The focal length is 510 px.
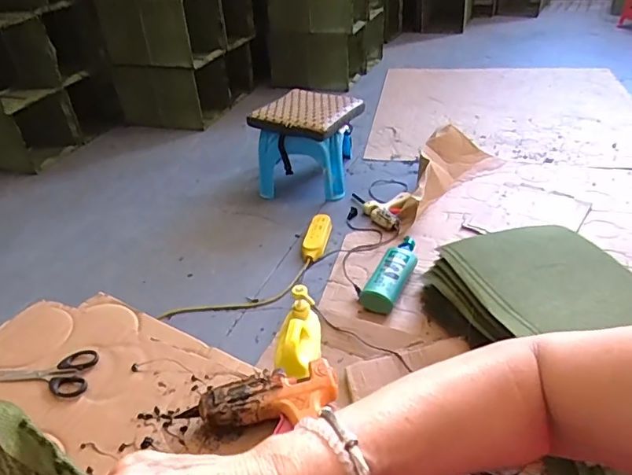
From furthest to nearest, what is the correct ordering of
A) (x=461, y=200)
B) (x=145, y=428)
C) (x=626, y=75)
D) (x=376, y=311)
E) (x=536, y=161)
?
(x=626, y=75) → (x=536, y=161) → (x=461, y=200) → (x=376, y=311) → (x=145, y=428)

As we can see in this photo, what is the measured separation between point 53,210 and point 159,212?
15.81 inches

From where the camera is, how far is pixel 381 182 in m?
1.729

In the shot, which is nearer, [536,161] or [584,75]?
[536,161]

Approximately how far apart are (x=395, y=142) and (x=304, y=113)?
495mm

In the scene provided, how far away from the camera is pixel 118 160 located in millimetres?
1991

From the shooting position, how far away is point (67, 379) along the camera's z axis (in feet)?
2.172

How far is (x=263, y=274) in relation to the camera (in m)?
1.409

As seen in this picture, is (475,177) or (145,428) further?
(475,177)

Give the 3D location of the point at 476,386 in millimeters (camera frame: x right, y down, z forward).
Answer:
(104, 97, 333)

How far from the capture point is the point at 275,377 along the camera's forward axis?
603 millimetres

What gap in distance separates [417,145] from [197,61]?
96.7 centimetres

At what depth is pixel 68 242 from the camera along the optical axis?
1591 millimetres

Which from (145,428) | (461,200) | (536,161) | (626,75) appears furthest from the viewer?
(626,75)

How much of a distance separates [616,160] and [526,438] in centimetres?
171.4

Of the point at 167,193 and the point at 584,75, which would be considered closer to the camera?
the point at 167,193

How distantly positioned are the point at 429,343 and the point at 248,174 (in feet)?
3.314

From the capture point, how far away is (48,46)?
187.3 cm

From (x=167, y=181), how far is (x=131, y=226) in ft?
0.933

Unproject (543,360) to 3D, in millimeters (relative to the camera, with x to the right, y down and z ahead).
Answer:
(153, 83, 344)

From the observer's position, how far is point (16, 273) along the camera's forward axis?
148.4cm

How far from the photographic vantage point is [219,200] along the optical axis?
1.724 m

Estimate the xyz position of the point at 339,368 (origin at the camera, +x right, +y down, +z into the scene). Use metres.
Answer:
(0.051, 0.278, 1.092)
